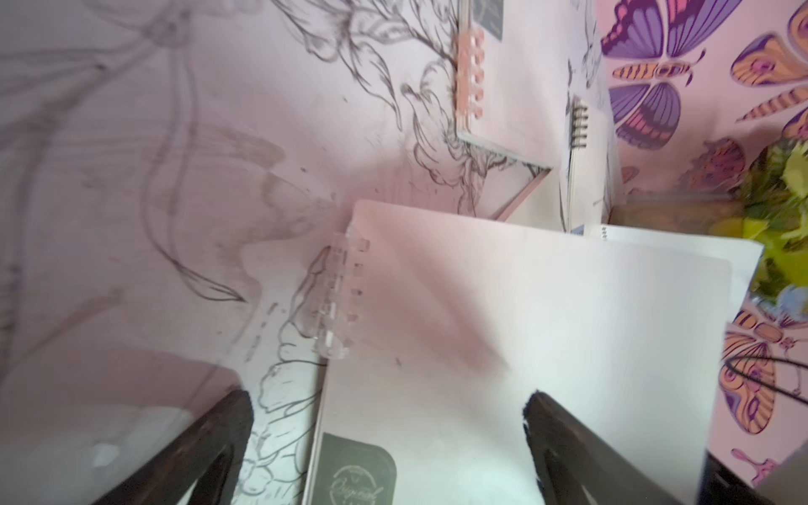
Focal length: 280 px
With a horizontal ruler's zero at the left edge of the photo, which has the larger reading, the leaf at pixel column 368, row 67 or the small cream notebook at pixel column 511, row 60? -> The small cream notebook.
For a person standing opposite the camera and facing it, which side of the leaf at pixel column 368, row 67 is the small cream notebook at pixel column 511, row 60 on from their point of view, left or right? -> Left.
